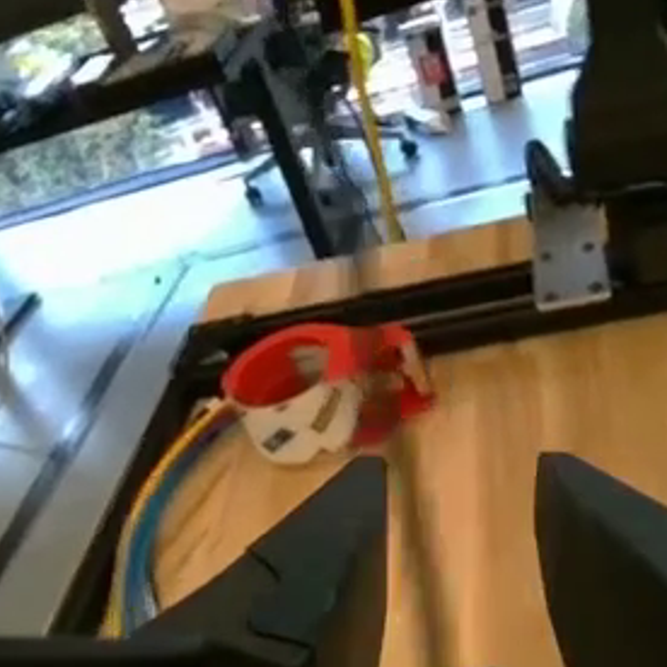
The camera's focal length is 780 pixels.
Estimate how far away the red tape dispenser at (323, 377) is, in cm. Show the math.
Physical span ≈ 8.9 cm
Edges: (310, 325), (342, 448)
Apparent span = √((342 - 310)² + (448 - 325)²) = 127 px
Depth = focal length × physical span / apparent span = 780 × 8.9 / 127 = 54.7 cm
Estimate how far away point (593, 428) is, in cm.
46.6
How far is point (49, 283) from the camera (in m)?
3.143
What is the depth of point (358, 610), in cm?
8.2
